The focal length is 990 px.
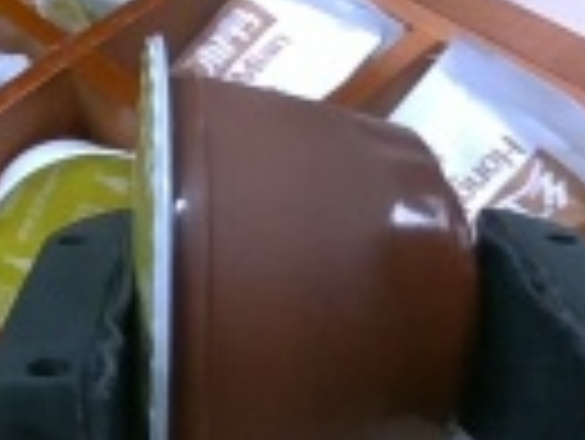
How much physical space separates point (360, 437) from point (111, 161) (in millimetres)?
144

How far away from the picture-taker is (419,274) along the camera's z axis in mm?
94

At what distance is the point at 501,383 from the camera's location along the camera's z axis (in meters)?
0.09

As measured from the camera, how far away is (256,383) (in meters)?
0.09

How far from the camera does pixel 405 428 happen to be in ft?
0.31

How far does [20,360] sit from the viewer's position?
74 mm

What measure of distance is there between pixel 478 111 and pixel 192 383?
0.507 feet

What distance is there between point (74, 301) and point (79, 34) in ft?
0.58

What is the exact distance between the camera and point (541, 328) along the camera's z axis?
86mm

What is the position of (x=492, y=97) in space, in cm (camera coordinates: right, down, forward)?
(4.4, -2.7, 22.4)

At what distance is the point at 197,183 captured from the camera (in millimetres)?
88

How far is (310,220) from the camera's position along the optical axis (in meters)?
0.09

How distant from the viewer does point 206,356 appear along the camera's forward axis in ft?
0.28

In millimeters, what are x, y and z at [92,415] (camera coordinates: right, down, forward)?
(-15, 15, 74)

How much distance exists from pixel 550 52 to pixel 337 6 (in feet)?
0.18

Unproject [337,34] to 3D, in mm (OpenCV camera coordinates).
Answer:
(11, -47, 252)
